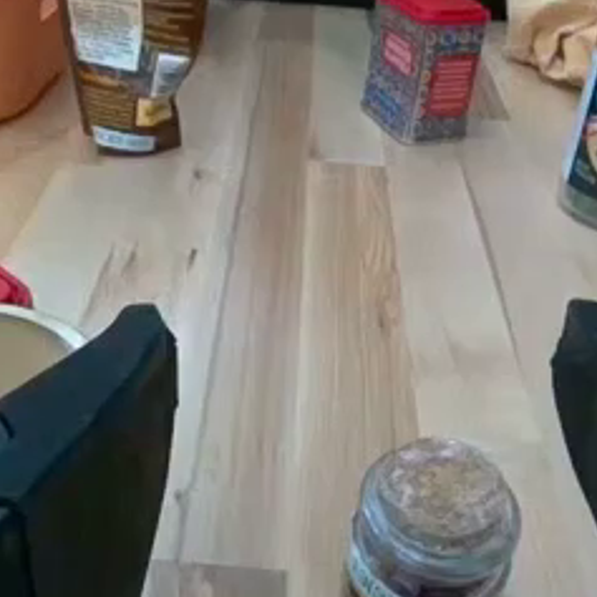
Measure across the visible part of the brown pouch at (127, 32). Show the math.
Physical span: about 7.6 cm
Edges: (64, 32), (202, 32)
Span in pixels = 202 - 64 = 138 px
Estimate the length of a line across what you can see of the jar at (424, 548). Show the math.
Physical span: about 3.8 cm
Edges: (350, 536), (509, 562)
Span in pixels = sqrt((509 - 350)^2 + (562 - 536)^2) = 161 px
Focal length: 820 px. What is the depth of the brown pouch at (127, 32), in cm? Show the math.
Depth = focal length * physical span / span in pixels = 820 * 7.6 / 138 = 45.2 cm
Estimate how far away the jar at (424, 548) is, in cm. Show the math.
Depth = focal length * physical span / span in pixels = 820 * 3.8 / 161 = 19.4 cm
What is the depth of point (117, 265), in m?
0.367
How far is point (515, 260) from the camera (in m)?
0.398
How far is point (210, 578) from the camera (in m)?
0.240
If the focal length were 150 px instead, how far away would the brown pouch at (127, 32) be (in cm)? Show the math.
Depth = focal length * physical span / span in pixels = 150 * 7.6 / 138 = 8.3 cm
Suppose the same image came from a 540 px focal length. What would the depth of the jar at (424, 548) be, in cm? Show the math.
Depth = focal length * physical span / span in pixels = 540 * 3.8 / 161 = 12.7 cm
